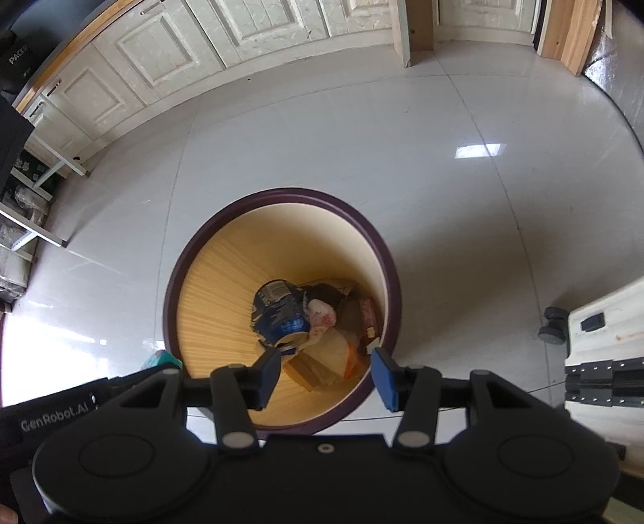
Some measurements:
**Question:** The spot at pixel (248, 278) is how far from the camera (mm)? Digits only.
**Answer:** 412

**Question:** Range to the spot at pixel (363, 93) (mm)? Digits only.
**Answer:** 659

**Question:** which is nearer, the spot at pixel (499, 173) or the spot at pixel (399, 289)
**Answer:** spot at pixel (399, 289)

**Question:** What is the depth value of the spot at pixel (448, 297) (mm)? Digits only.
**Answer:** 478

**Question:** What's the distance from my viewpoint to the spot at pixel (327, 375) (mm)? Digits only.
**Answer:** 477

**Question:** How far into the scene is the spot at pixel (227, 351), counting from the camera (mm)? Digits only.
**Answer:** 369

